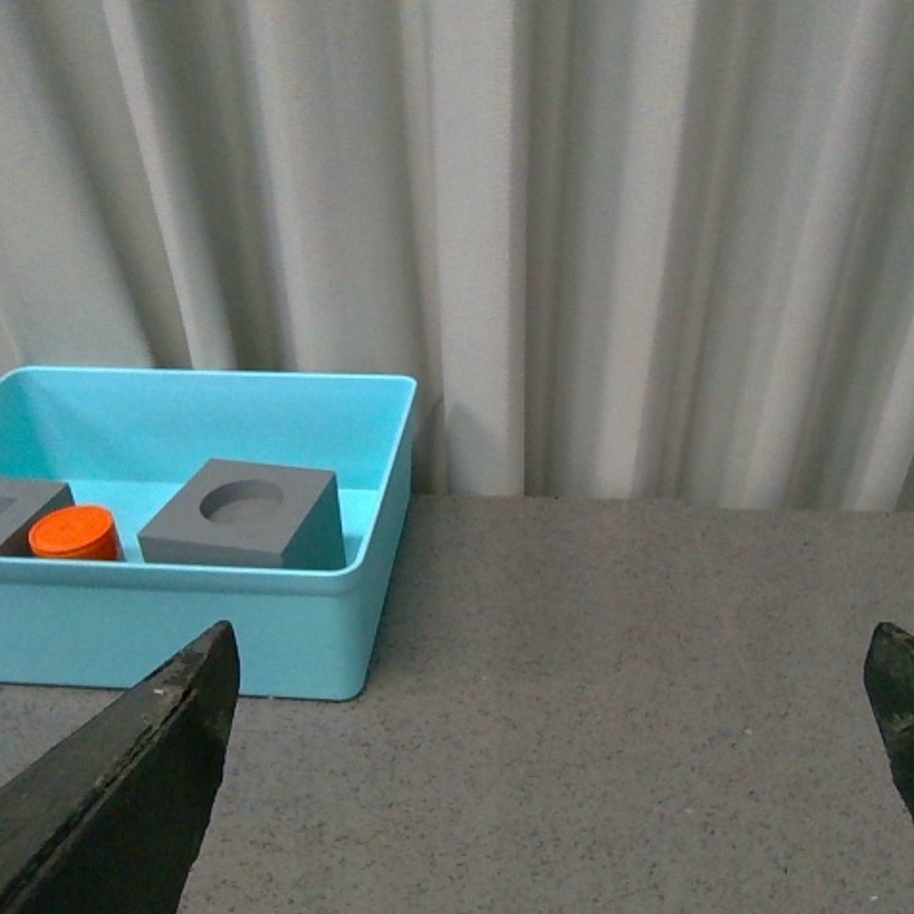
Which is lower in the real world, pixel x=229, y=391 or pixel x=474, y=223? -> Pixel x=229, y=391
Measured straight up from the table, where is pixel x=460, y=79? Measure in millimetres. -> 305 mm
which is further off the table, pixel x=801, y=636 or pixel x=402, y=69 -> Pixel x=402, y=69
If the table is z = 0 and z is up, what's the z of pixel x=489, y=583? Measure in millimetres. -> 0 mm
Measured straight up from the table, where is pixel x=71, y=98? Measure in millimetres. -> 292 mm
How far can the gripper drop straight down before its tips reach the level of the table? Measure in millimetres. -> 267 mm
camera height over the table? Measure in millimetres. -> 338 mm
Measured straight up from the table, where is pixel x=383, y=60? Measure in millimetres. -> 315 mm
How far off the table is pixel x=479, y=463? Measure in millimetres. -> 26 mm
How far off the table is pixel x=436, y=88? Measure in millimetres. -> 300 mm
